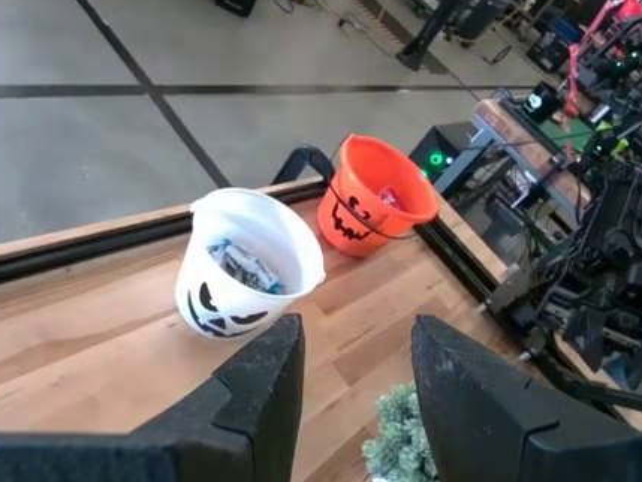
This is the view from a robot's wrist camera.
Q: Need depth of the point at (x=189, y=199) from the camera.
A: The estimated depth of the point at (x=189, y=199) from the camera is 1.92 m.
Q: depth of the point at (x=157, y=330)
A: The camera sees the point at (x=157, y=330) at a depth of 0.51 m.
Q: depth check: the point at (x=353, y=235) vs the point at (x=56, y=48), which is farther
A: Of the point at (x=353, y=235) and the point at (x=56, y=48), the more remote from the camera is the point at (x=56, y=48).
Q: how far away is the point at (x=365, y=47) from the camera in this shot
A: The image puts the point at (x=365, y=47) at a depth of 4.31 m.
